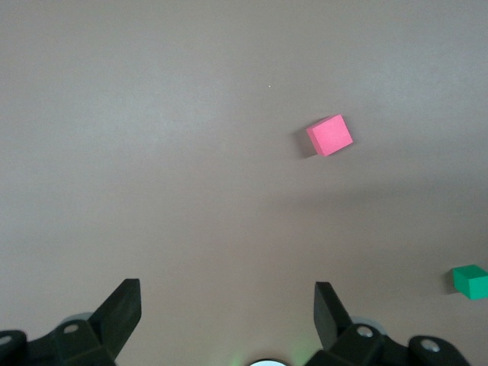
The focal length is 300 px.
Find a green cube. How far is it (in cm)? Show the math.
Location: (470, 280)
Edge pixels: (469, 265), (469, 299)
Apparent span = 299 − 265 = 34 px
True span ≈ 7.4 cm
Distance = focal length × true span / apparent span = 300 × 7.4 / 34 = 65.3 cm
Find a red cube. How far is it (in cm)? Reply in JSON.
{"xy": [331, 135], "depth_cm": 55.5}
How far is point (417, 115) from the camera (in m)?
0.602
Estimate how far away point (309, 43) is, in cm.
58.1
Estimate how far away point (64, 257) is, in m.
0.676
